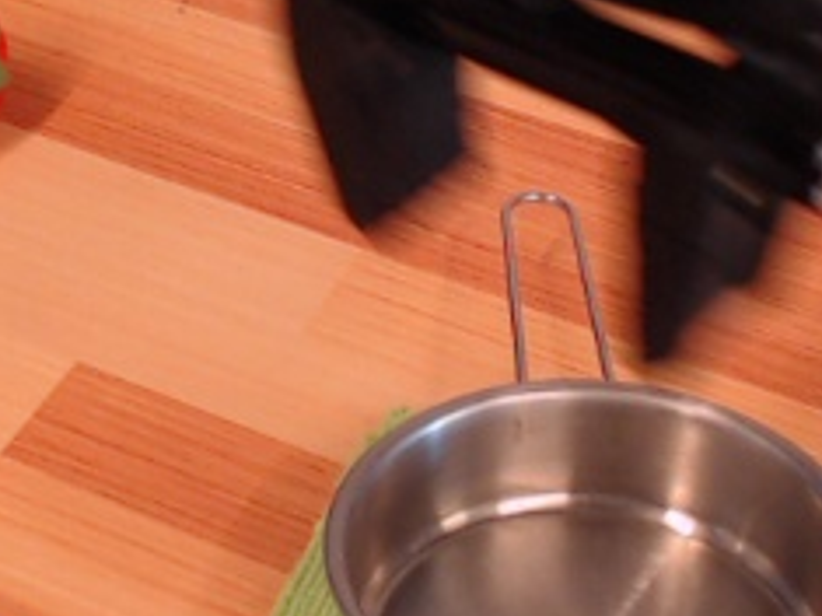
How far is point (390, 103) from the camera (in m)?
0.33
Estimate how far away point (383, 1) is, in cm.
31.9
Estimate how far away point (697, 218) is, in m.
0.29
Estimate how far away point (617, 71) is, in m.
0.29
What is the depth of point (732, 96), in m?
0.28
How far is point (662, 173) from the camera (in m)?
0.28
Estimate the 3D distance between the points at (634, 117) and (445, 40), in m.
0.03
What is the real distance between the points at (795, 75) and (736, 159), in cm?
1.5
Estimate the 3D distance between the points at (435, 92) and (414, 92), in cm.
0.6
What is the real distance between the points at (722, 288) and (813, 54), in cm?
4.1
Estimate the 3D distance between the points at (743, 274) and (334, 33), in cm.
7.1
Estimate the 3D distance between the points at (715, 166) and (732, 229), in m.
0.01
